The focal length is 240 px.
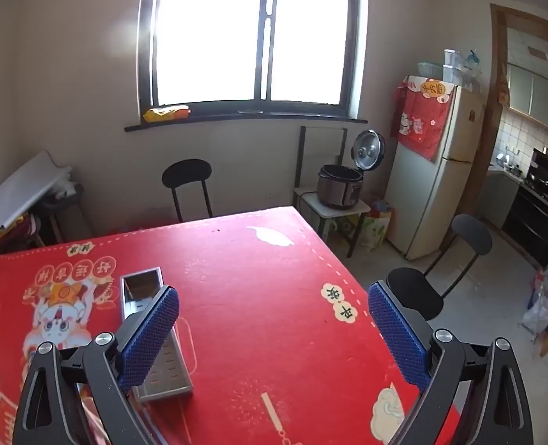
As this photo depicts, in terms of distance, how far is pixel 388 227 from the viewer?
186.9cm

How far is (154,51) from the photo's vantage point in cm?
94.5

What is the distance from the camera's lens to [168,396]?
259 millimetres

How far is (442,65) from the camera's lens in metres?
1.039

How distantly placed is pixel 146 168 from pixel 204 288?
99.6 centimetres

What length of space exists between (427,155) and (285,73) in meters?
1.100

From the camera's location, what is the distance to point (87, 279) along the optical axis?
1.509ft

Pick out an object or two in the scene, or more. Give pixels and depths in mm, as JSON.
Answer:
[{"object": "fridge", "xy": [431, 166], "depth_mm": 1354}]

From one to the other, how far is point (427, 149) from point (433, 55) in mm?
992

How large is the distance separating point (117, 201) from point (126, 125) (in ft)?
1.467

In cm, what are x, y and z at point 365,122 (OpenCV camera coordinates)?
(67.3, -73.7, 157.4)

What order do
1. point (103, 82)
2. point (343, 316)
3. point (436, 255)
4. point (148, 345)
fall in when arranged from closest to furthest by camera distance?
point (148, 345) → point (343, 316) → point (103, 82) → point (436, 255)

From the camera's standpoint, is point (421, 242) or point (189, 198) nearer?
point (189, 198)

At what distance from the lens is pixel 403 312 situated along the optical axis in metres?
0.084

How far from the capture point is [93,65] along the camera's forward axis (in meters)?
0.778

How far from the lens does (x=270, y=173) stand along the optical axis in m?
1.532

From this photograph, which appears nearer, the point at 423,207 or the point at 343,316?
the point at 343,316

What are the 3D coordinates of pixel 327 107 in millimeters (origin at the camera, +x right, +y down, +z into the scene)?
(395, -836, 1587)
